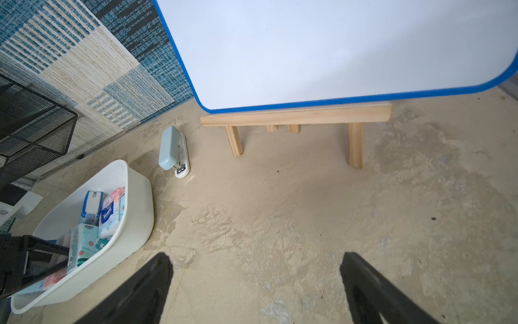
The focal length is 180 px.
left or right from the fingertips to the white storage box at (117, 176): left
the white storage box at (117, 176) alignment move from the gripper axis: 27.8cm left, 10.1cm down
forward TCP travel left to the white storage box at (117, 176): 24.6cm
